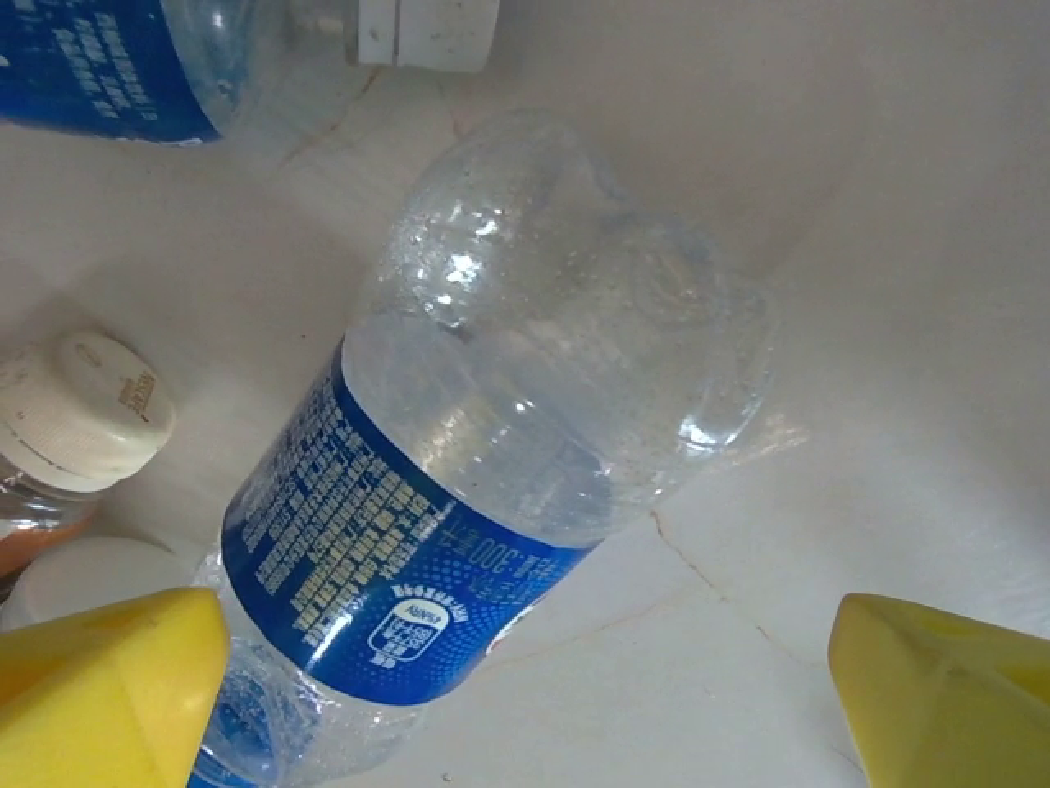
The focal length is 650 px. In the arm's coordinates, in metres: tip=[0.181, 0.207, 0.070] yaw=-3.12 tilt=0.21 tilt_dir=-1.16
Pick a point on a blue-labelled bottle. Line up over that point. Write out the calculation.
Blue-labelled bottle: pixel (450, 471)
Going straight down, the gripper lands at: (533, 606)
Offset right in the picture ≈ -0.010 m
Offset up in the picture ≈ 0.024 m
Picture right, in the arm's axes = (cos(yaw), sin(yaw)) = (cos(-3.12), sin(-3.12)) = (-1.000, -0.022)
Picture up, in the arm's axes = (-sin(yaw), cos(yaw)) = (0.022, -1.000)
Move = offset right × picture right + offset up × picture up = -0.010 × (-1.000, -0.022) + 0.024 × (0.022, -1.000) = (0.011, -0.024) m
Goal = tip + move = (0.181, 0.207) + (0.011, -0.024) = (0.192, 0.183) m
Distance to move = √(0.011² + (-0.024)²) = 0.026 m
Lined up to begin with (within 0.02 m)? 0.026 ≥ 0.02, so no
